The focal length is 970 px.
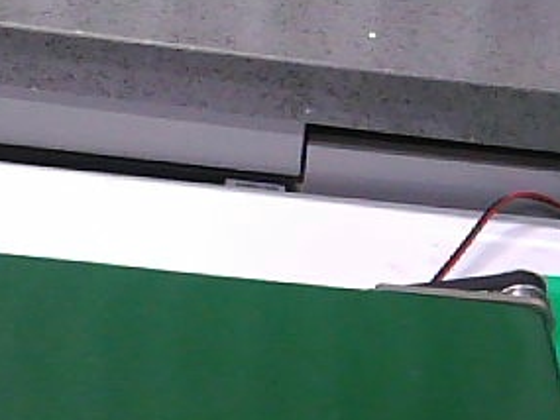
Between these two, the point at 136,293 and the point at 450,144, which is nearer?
the point at 136,293

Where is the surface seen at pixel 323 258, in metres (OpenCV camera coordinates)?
(0.025, 0.028, 0.556)

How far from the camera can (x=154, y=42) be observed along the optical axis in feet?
1.833

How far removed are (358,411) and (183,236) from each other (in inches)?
9.02

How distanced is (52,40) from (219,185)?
5.16 inches

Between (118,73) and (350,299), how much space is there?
22.8 cm

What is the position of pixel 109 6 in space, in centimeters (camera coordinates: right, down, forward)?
(-10.2, -12.1, 59.6)

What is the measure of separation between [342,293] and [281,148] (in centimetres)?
20.2

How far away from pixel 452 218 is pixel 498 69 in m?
0.095

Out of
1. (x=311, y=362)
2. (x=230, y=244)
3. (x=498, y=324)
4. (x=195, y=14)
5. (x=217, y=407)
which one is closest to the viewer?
(x=217, y=407)

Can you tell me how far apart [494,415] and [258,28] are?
308 mm

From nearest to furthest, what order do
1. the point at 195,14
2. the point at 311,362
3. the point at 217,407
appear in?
1. the point at 217,407
2. the point at 311,362
3. the point at 195,14

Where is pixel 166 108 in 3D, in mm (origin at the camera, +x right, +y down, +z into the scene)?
(-68, -60, 586)

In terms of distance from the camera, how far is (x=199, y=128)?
23.59 inches

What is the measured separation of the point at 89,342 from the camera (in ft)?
1.244

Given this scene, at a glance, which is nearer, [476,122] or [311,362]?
[311,362]

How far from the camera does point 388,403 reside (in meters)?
0.364

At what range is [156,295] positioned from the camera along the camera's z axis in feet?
1.333

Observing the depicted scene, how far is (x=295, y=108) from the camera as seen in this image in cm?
57.1

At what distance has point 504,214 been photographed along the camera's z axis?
23.88 inches

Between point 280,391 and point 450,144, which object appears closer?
point 280,391

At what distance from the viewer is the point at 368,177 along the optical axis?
24.02 inches

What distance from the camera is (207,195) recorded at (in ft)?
1.974
